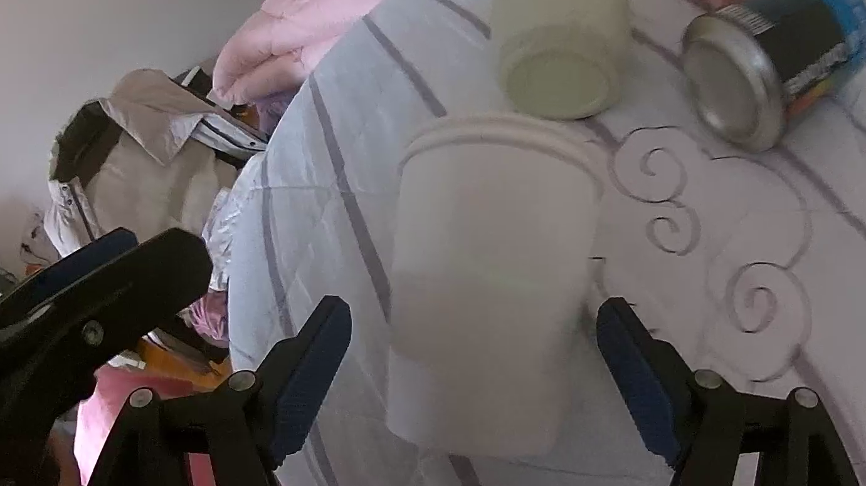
Test: the white cup at x=498, y=195 width greater than 10 cm? Return JSON.
Answer:
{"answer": false}
Give the depth of the white cup at x=498, y=195 relative to the camera. [cm] Return JSON.
Answer:
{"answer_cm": 10.4}
Quick one: depth of the can at x=762, y=57, in cm? Return JSON.
Answer:
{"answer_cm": 10.3}
Estimate the real-world distance between the white cup at x=498, y=195 and the can at x=762, y=57. [cm] Return JSON.
Answer:
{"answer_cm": 11.0}
